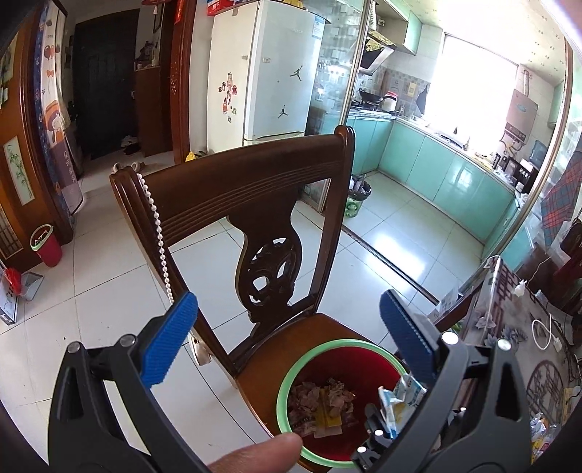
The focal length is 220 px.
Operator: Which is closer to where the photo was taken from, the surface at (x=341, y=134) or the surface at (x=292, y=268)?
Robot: surface at (x=341, y=134)
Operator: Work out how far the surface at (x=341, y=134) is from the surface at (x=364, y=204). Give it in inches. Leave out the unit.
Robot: 68.4
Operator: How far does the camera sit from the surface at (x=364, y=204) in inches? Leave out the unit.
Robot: 80.2
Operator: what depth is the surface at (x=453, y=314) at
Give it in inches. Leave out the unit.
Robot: 25.3
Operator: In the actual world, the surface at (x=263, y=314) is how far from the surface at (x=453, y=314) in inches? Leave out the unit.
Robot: 28.3
